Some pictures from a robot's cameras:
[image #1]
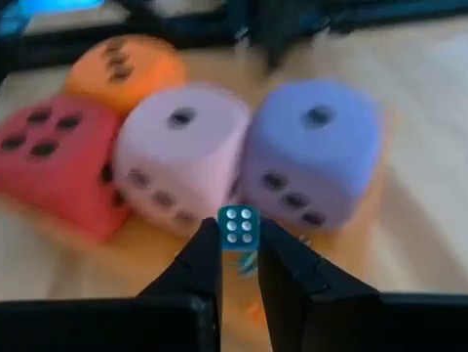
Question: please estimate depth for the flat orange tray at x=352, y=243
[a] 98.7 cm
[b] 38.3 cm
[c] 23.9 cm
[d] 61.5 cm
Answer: [c] 23.9 cm

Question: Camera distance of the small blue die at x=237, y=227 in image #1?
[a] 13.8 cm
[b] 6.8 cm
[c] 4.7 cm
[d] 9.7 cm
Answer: [d] 9.7 cm

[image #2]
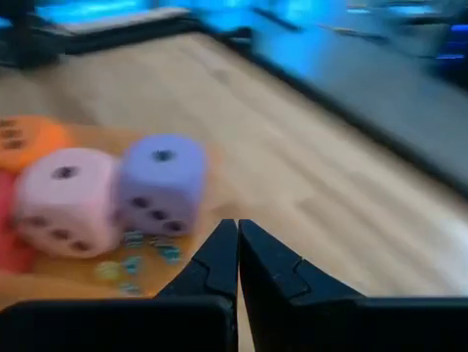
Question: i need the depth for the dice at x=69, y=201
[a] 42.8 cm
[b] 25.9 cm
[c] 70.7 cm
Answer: [b] 25.9 cm

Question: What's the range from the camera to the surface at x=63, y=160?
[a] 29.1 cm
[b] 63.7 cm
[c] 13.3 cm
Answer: [a] 29.1 cm

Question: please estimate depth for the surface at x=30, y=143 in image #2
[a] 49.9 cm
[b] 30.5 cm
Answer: [b] 30.5 cm

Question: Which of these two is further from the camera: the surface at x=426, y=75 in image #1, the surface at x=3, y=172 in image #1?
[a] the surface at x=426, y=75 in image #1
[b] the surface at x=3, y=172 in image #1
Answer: [a] the surface at x=426, y=75 in image #1

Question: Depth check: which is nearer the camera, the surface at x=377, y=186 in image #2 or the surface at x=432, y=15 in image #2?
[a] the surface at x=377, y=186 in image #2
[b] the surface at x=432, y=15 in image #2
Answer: [a] the surface at x=377, y=186 in image #2

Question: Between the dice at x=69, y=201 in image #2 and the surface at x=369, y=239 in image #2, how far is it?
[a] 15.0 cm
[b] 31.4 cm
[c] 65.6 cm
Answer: [b] 31.4 cm

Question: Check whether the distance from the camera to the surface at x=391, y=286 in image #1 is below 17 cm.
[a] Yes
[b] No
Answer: [b] No

